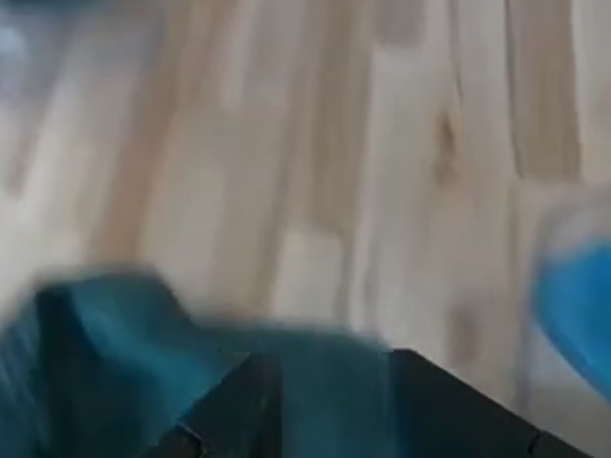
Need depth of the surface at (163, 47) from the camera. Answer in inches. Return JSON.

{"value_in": 18.3}

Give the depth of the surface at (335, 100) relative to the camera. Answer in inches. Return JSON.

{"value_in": 17.1}

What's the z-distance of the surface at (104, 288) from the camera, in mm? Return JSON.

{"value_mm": 328}

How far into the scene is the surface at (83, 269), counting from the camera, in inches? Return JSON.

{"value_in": 15.5}

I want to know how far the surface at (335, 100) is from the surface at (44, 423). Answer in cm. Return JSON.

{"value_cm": 26.9}

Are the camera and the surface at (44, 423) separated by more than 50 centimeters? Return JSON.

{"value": false}

